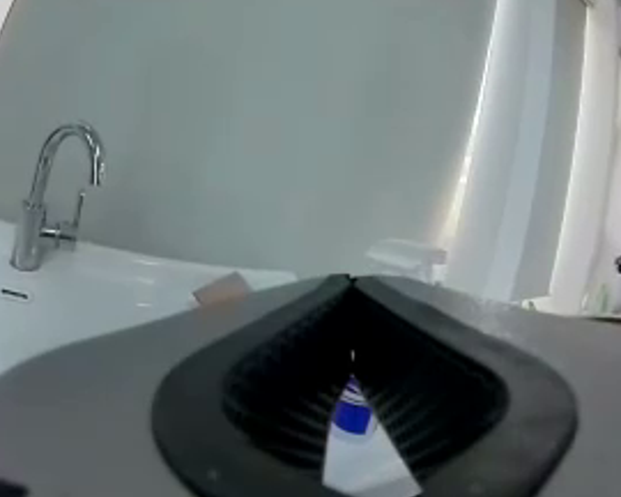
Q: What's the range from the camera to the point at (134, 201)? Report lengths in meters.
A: 0.79 m
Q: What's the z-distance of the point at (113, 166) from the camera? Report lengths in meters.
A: 0.75 m
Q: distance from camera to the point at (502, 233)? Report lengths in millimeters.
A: 1271 mm
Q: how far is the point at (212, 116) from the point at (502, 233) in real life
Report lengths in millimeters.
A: 1130 mm
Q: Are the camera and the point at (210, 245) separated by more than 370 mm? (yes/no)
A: yes
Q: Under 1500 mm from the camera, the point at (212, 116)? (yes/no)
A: yes
